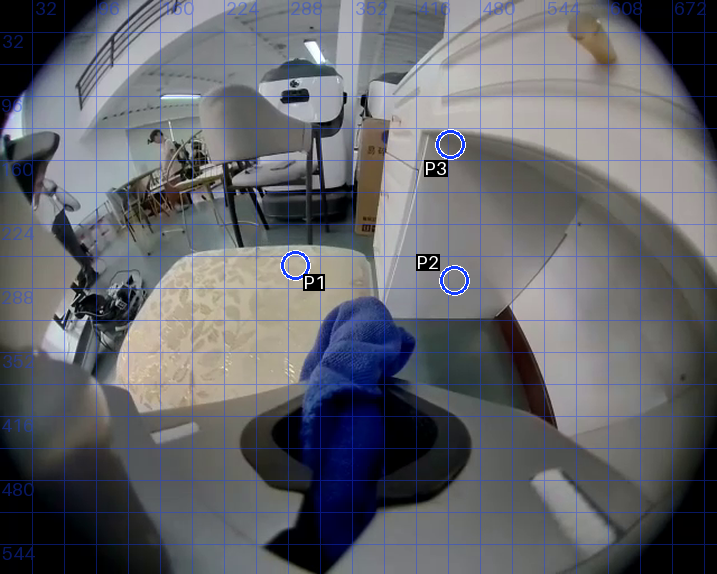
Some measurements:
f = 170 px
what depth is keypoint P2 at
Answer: 49.9cm.
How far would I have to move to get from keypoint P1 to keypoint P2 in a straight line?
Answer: 49.2cm.
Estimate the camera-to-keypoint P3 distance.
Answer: 22.8cm.
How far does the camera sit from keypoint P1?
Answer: 20.5cm.
